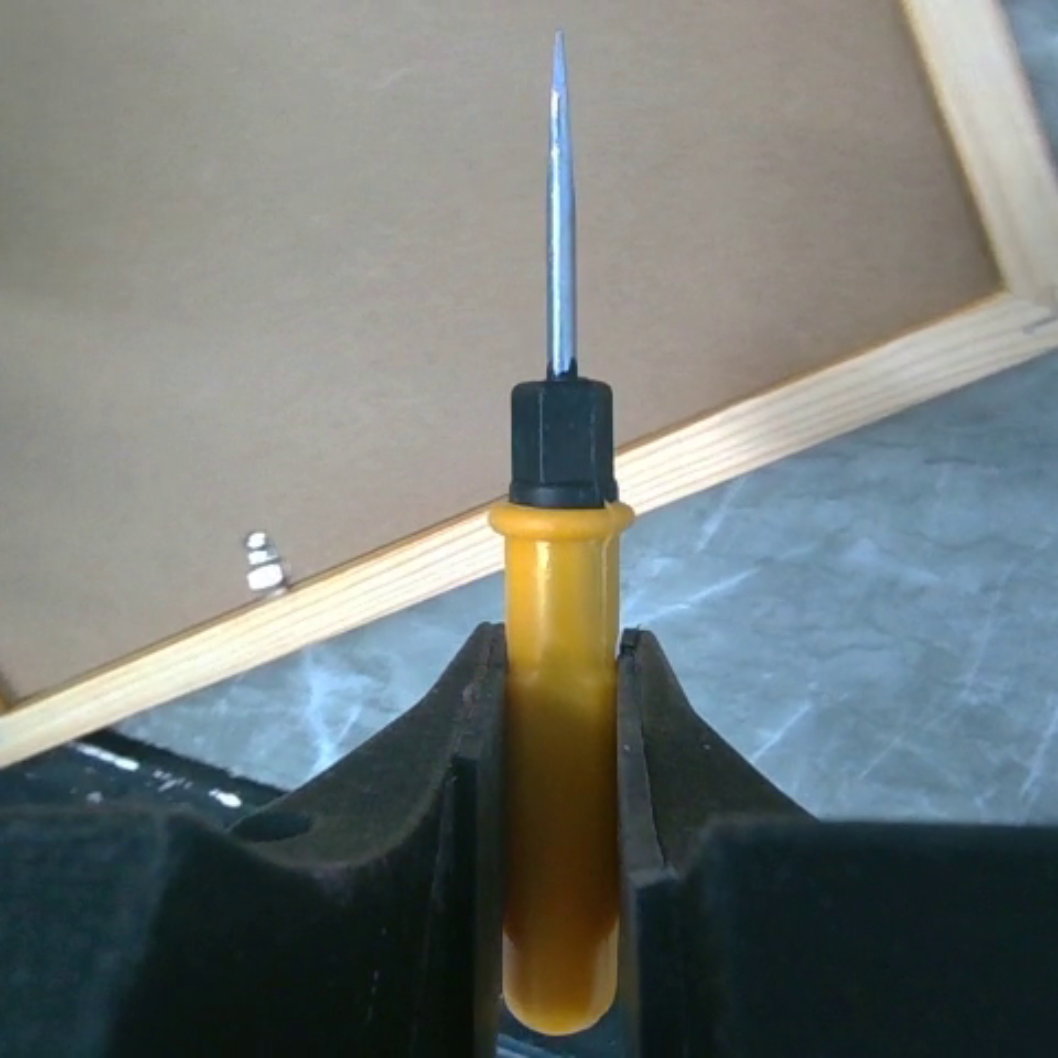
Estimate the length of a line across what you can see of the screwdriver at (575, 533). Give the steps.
True size ≈ 1.6 cm
Opposite edges: (501, 533), (620, 533)
Size in the image = 620 − 501 = 119 px
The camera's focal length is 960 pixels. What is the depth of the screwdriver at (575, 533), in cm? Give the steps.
Distance = focal length × true size ÷ size in the image = 960 × 1.6 ÷ 119 = 12.9 cm
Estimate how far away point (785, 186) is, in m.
0.197
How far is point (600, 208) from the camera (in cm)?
20.7
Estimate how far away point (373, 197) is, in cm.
21.6
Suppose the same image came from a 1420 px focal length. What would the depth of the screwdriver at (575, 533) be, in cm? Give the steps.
Distance = focal length × true size ÷ size in the image = 1420 × 1.6 ÷ 119 = 19.1 cm
